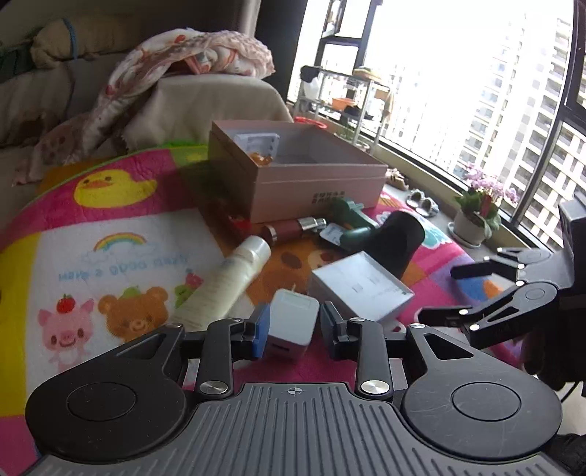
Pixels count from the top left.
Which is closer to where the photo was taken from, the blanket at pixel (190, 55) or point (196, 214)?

I'd say point (196, 214).

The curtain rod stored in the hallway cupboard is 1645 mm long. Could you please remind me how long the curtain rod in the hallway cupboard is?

1645 mm

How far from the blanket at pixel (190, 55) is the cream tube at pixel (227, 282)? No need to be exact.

About 0.46 m.

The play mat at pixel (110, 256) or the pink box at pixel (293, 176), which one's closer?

The play mat, it seems.

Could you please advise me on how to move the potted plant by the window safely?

Hold it by the pot with a gentle, steady grip and keep it upright so the flowers aren't damaged.

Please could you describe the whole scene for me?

A colourful cartoon-printed mat is spread out in a room, with an open box and a scattering of assorted items on top of it. A sofa with a patterned cloth draped over it stands behind, and large windows on the right look out onto tall buildings. A black gripper is visible in the foreground, and part of another black robotic device is at the right edge.

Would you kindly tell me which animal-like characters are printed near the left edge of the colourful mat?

Pink and brown cartoon bears are printed there.

